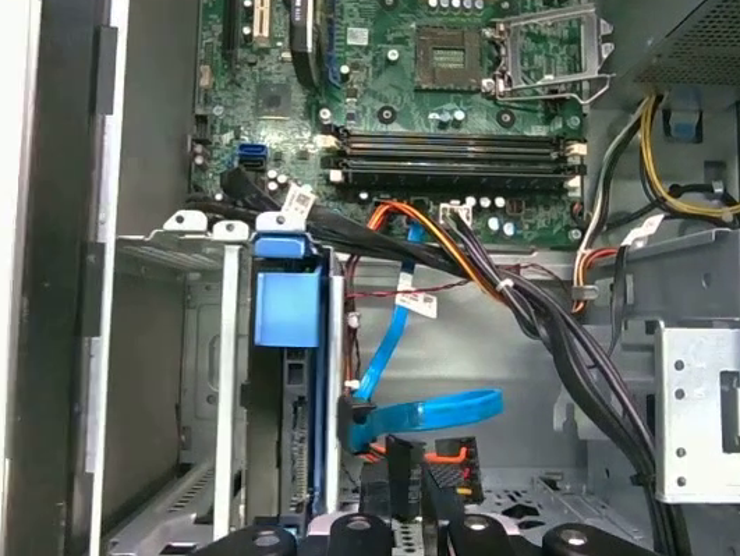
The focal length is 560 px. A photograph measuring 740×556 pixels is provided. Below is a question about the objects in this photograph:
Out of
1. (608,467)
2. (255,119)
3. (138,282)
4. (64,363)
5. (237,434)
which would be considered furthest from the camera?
(255,119)

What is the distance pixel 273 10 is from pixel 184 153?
11.0 centimetres

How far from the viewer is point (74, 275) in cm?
18.0

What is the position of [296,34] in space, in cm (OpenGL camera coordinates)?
(-3.7, 12.4, -27.9)

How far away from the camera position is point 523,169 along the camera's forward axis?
0.34 m

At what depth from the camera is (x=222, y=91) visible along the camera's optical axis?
0.34m

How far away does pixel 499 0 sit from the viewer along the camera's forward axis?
0.35 metres

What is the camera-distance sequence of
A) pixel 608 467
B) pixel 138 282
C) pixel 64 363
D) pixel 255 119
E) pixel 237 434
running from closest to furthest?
pixel 64 363, pixel 237 434, pixel 138 282, pixel 608 467, pixel 255 119

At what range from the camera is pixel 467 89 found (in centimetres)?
34.6

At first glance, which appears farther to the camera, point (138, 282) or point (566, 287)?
point (566, 287)

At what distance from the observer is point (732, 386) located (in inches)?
7.60

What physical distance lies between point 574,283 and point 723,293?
115 millimetres

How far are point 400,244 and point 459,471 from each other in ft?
0.40

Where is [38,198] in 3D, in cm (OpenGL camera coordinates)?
(-10.9, 2.6, -18.1)

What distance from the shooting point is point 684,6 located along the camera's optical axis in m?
0.25

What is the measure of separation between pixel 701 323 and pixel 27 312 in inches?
9.79

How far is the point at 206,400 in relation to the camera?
1.132ft

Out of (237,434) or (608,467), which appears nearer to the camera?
(237,434)

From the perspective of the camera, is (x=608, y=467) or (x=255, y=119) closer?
(x=608, y=467)

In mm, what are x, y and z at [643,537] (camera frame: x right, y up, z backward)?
(131, -125, -264)

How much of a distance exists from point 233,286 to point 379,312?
163mm

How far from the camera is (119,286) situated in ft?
0.80

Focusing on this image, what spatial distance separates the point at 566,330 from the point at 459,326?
102mm
